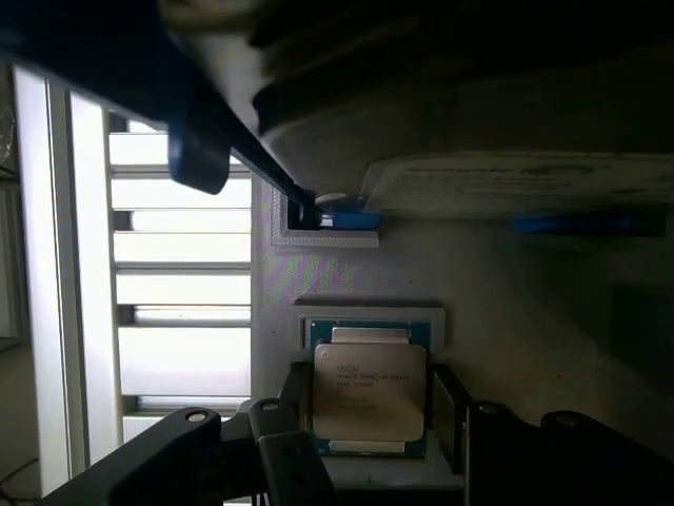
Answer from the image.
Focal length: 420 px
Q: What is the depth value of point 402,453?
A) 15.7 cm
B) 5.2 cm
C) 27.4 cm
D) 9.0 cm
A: A) 15.7 cm
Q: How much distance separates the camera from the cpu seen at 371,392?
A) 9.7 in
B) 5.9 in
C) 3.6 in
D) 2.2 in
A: B) 5.9 in
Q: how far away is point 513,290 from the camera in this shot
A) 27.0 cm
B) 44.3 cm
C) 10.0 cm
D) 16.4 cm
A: D) 16.4 cm
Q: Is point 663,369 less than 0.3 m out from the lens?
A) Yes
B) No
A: A) Yes
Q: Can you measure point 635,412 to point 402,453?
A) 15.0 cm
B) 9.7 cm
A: B) 9.7 cm
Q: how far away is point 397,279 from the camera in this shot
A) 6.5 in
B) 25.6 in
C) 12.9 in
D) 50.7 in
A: A) 6.5 in
